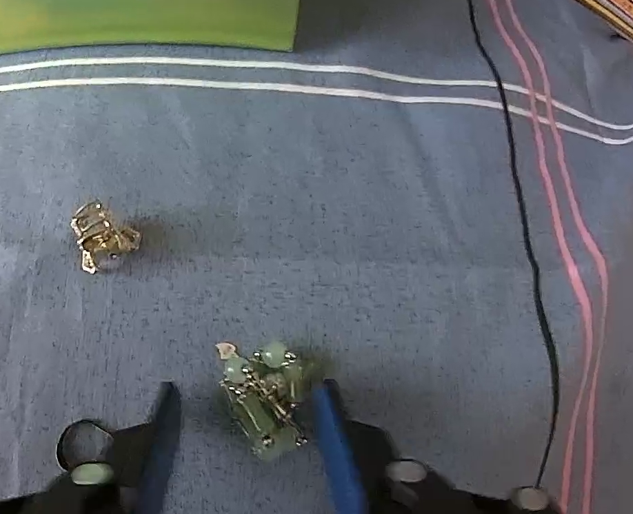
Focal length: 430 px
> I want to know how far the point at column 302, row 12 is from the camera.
18.8 cm
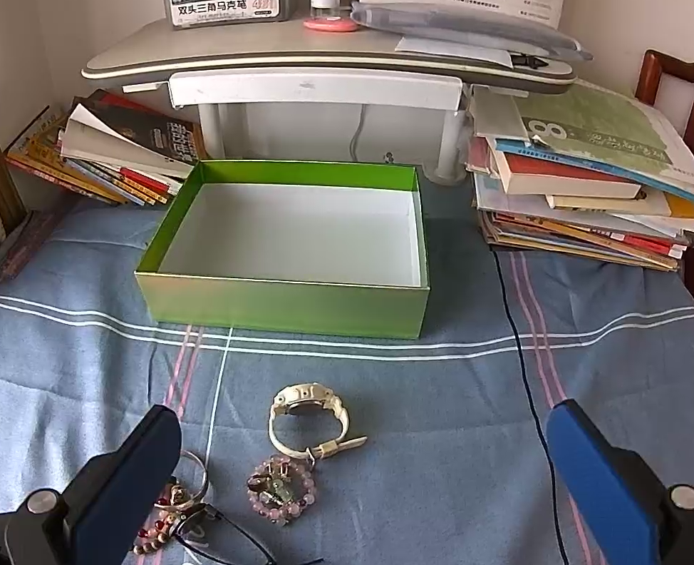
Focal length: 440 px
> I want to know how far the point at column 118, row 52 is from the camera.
36.5 cm
